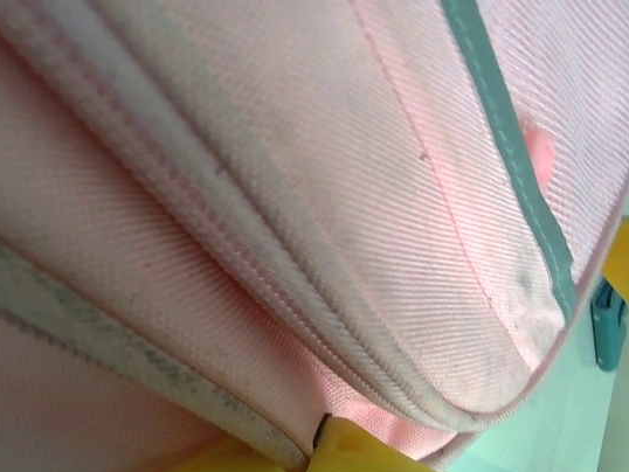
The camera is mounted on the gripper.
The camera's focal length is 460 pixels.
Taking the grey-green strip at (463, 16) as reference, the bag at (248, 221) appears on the left side in the photo.
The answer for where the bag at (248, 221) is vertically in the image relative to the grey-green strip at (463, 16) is down.
